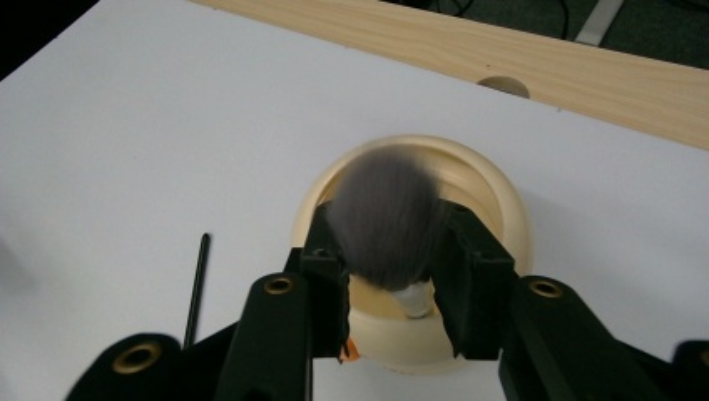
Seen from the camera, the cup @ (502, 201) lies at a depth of 14.2 cm.
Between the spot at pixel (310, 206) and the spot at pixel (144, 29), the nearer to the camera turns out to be the spot at pixel (310, 206).
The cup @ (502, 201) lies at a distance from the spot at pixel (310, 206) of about 7.8 cm.
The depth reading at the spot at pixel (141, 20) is 45.4 cm.
